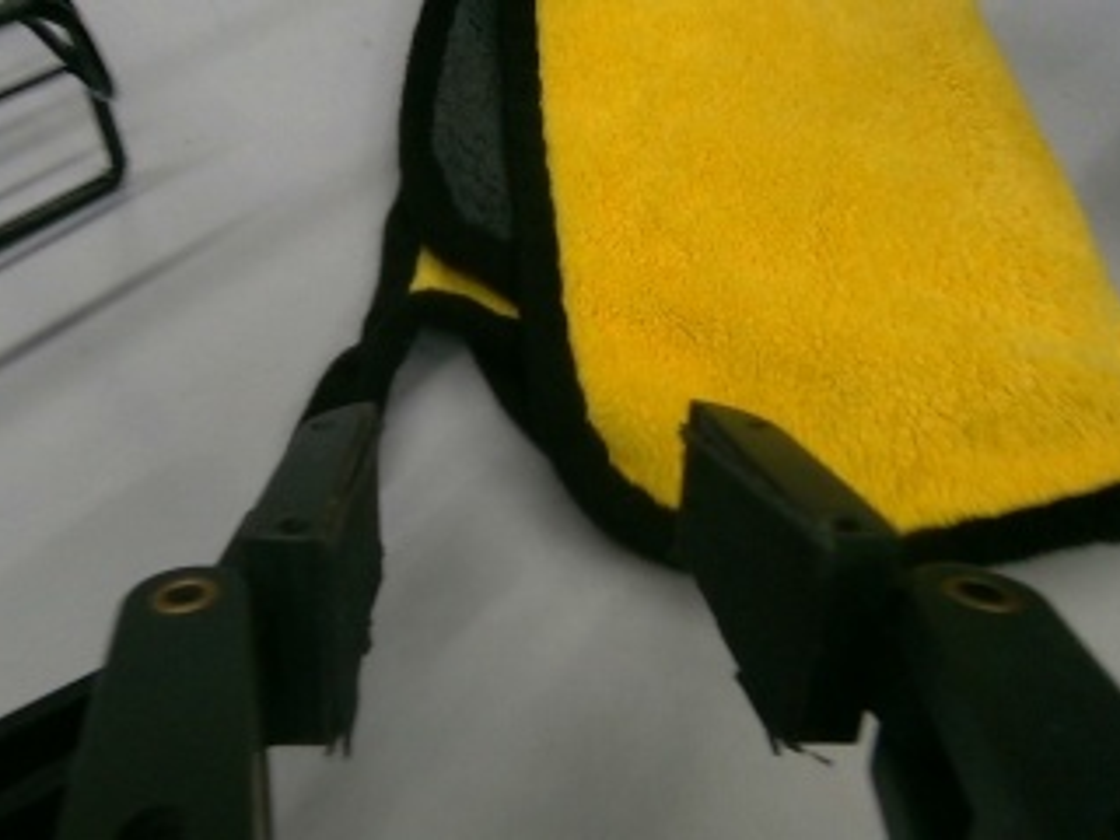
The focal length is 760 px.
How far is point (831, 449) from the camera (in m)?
0.143
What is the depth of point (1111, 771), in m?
0.049
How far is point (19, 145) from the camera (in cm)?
17.7
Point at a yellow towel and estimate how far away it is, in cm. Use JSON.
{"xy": [736, 211], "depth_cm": 16.7}
